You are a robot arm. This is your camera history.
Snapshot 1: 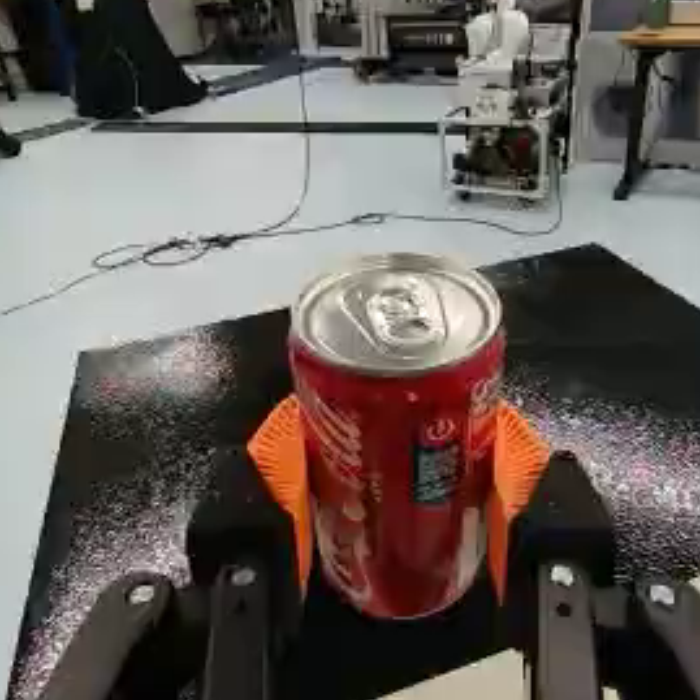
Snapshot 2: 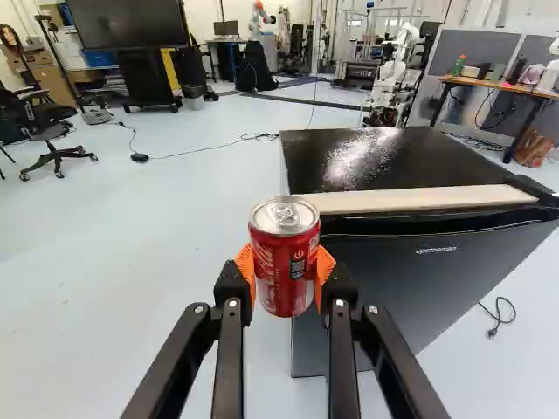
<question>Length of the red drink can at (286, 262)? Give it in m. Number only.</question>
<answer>0.117</answer>
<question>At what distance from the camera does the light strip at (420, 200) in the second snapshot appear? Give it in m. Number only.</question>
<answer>0.357</answer>
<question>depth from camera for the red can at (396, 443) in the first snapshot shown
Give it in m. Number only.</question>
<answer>0.163</answer>
